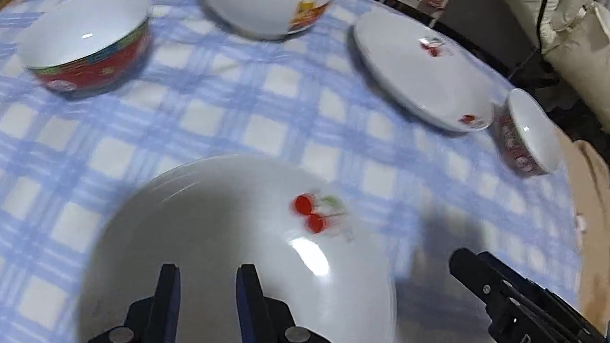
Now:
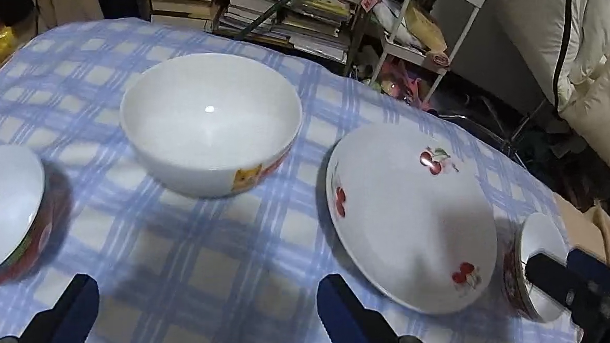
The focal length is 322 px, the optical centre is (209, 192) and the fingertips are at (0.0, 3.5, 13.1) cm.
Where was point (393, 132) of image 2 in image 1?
[398, 20]
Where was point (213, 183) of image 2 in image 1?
[275, 17]
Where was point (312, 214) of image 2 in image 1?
[347, 59]
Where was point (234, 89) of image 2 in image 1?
out of view
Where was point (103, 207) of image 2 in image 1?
[181, 42]
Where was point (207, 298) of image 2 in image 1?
[279, 97]
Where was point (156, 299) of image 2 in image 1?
[237, 100]
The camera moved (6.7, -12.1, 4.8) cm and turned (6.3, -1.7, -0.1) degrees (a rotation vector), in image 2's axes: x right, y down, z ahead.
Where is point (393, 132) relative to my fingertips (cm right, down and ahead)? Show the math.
Match in image 1: (398, 20)
Lens distortion: too large to triangulate
Estimated depth ≈ 28.0 cm
Right of the camera ≈ 18.4 cm
Down from the camera ≈ -6.0 cm
From the fingertips = (right, down, depth) - fingertips = (18.4, -6.0, 28.0) - (0.0, 3.5, 13.1) = (18.4, -9.5, 14.9) cm
Between the fingers? no
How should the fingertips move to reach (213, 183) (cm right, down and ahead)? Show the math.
Match in image 1: (275, 17)
Lens distortion: too large to triangulate
Estimated depth ≈ 20.8 cm
Right of the camera = (x - centre x) * depth / focal length = (213 - 209) * 20.8 / 322 = 0.3 cm
Down from the camera = (y - centre y) * depth / focal length = (183 - 192) * 20.8 / 322 = -0.6 cm
From the fingertips = (right, down, depth) - fingertips = (0.3, -0.6, 20.8) - (0.0, 3.5, 13.1) = (0.3, -4.1, 7.7) cm
Between the fingers? no
